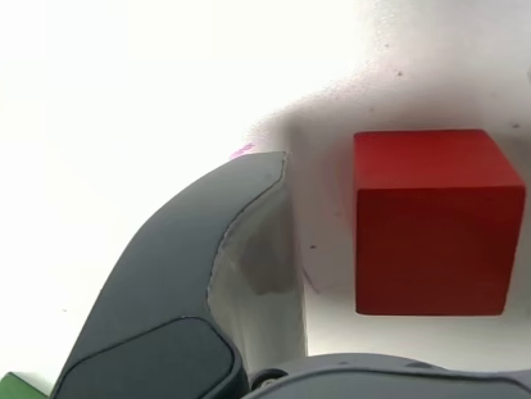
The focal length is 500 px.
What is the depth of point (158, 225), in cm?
9.6
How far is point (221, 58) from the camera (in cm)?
14.8
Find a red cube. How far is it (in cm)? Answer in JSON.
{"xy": [436, 222], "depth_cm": 12.3}
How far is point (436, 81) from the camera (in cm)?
14.5
